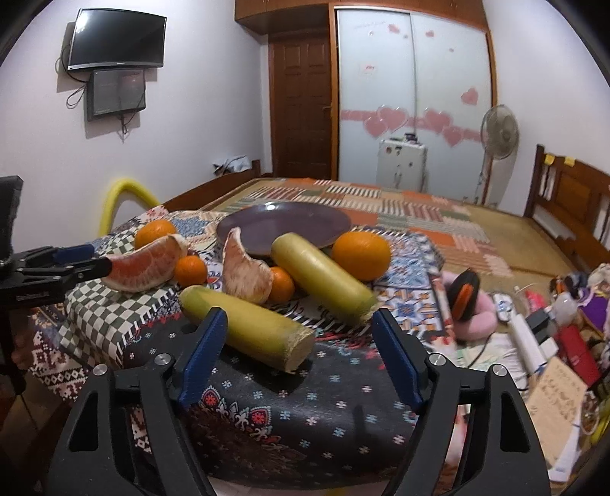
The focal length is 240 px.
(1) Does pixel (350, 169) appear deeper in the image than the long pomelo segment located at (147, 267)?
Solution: yes
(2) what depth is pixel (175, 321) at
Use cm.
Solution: 19.4cm
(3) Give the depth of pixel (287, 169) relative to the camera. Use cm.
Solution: 288.3cm
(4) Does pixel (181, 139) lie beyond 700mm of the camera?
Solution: yes
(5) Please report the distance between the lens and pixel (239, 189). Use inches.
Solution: 50.5in
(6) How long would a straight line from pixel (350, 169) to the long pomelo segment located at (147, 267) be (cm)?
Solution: 212.9cm
